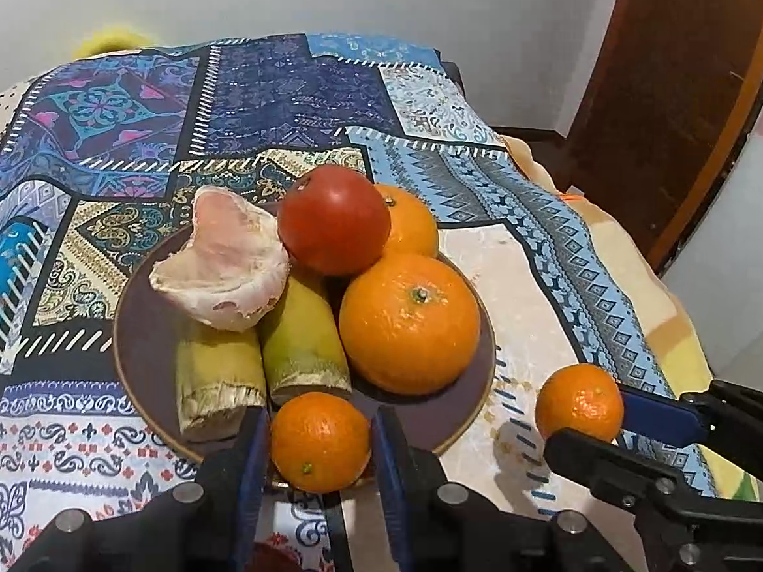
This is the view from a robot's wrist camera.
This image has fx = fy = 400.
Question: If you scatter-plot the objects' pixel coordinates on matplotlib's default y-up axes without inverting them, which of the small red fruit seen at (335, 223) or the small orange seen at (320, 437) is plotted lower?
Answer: The small red fruit.

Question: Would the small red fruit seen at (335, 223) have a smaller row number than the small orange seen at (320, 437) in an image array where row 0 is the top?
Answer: Yes.

